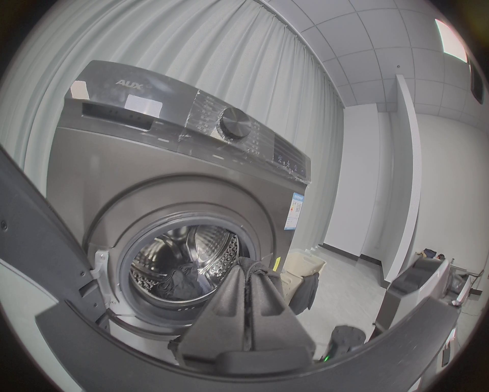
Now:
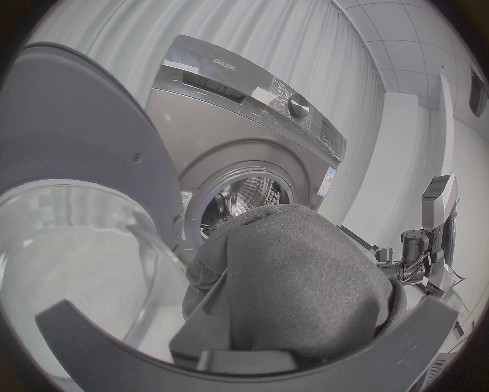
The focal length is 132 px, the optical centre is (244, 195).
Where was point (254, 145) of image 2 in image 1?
[178, 183]
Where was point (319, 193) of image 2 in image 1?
[287, 227]
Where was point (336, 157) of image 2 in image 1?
[301, 180]
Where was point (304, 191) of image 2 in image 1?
[266, 230]
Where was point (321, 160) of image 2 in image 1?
[281, 187]
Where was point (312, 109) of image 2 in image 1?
[259, 126]
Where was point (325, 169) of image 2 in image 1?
[289, 198]
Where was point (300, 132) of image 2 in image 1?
[244, 157]
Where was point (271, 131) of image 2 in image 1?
[199, 161]
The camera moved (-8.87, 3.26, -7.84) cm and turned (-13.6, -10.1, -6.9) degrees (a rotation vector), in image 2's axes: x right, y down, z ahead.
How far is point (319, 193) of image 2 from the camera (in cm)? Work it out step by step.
In image 1: (287, 227)
Lens distortion: too large to triangulate
Depth: about 44.4 cm
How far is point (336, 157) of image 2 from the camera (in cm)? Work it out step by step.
In image 1: (301, 180)
Lens distortion: too large to triangulate
Depth: about 38.8 cm
